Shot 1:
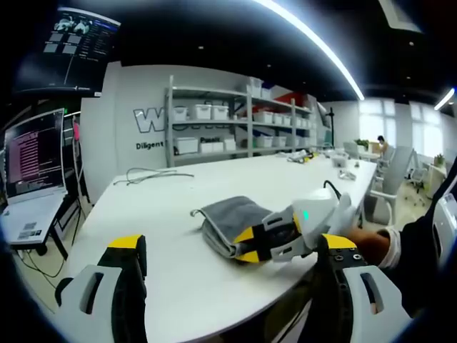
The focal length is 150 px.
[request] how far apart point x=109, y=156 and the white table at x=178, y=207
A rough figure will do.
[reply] 2.4 m
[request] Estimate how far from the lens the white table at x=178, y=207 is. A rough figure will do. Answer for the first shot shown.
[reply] 0.5 m
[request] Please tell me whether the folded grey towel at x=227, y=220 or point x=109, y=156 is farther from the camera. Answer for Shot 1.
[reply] point x=109, y=156
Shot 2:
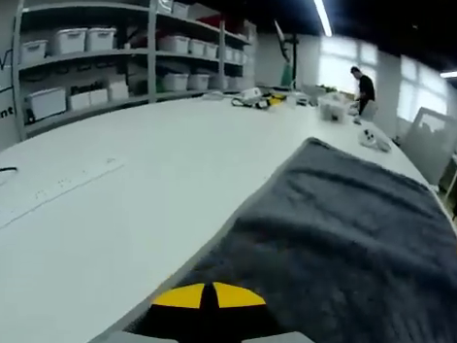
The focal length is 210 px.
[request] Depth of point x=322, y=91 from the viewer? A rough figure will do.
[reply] 2.4 m
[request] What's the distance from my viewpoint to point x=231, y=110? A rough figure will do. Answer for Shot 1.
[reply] 3.2 m
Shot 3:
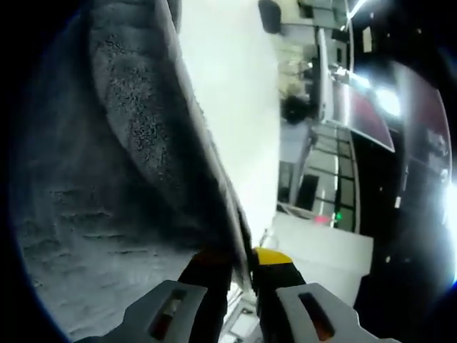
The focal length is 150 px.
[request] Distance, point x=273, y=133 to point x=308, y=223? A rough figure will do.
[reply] 2.4 m
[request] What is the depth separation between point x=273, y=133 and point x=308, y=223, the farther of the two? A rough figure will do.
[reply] 2.0 m
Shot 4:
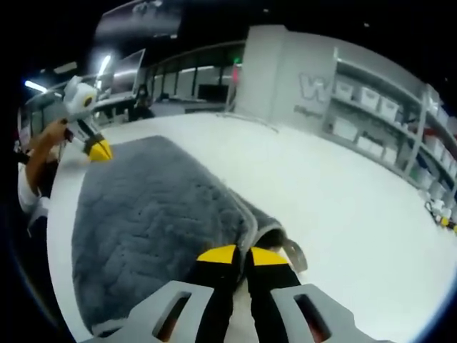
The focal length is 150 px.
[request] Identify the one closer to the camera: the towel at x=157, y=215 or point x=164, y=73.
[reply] the towel at x=157, y=215
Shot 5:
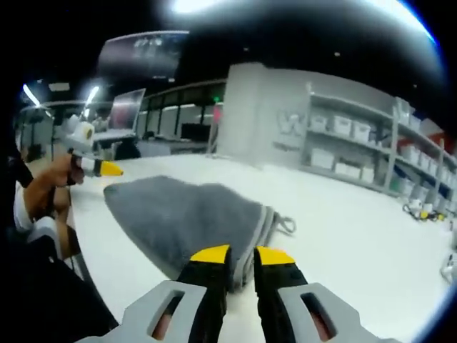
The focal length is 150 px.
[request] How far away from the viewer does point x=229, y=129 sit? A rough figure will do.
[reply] 2.9 m
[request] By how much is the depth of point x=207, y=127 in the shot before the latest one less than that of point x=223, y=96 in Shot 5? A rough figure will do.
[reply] 2.9 m
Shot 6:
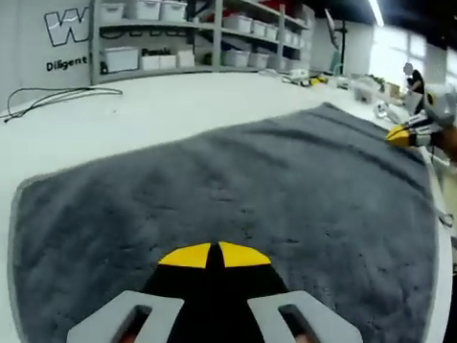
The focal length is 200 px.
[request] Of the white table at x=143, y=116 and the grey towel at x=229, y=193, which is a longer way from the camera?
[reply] the white table
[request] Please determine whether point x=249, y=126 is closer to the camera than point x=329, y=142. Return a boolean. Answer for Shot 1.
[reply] false
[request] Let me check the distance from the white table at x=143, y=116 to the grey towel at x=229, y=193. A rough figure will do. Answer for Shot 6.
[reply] 0.3 m
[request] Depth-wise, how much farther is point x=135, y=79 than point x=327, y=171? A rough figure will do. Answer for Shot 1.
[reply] 1.1 m
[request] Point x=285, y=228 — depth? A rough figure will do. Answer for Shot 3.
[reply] 2.4 m
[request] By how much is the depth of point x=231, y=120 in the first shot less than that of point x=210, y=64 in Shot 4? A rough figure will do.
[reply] 0.6 m
